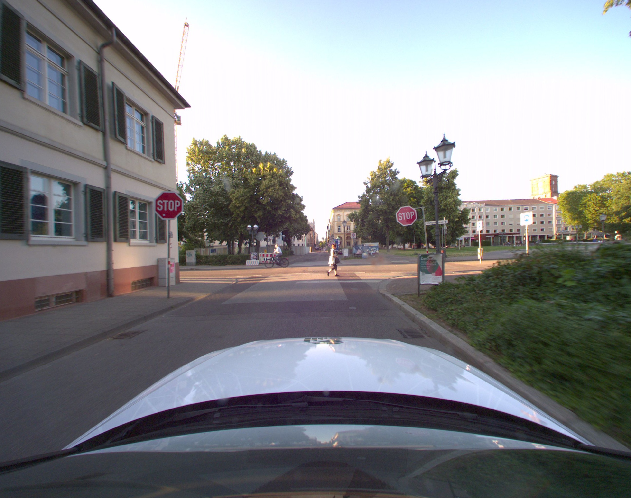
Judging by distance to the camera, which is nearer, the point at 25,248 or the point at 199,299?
the point at 25,248

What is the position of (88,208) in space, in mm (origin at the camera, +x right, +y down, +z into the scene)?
(-6635, -1118, 6751)

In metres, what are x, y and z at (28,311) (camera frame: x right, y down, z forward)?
(-6.60, 1.42, 5.34)

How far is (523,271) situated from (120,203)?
11.1 m

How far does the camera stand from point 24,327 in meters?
4.59

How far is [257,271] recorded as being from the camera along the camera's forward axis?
53.0 ft

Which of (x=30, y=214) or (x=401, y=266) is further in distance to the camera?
(x=401, y=266)

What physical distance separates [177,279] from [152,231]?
2.53 meters

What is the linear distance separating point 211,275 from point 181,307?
8461 mm

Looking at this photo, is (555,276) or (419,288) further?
(419,288)

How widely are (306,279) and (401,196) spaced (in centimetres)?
3053

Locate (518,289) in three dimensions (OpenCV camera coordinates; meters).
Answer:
(3.62, 0.76, 4.31)

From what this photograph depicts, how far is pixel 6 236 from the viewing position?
5.00 meters

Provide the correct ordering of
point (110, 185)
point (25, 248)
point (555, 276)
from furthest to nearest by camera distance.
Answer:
point (110, 185) → point (25, 248) → point (555, 276)

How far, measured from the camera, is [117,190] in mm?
7802

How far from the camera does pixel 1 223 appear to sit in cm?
493

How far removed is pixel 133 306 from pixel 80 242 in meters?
2.37

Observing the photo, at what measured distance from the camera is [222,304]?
6.93 m

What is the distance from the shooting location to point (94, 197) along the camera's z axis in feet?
22.7

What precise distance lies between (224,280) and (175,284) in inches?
88.7

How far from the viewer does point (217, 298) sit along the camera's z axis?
765 cm

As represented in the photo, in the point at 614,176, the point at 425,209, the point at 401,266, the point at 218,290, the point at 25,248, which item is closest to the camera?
the point at 25,248

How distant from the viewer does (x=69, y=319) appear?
509 cm
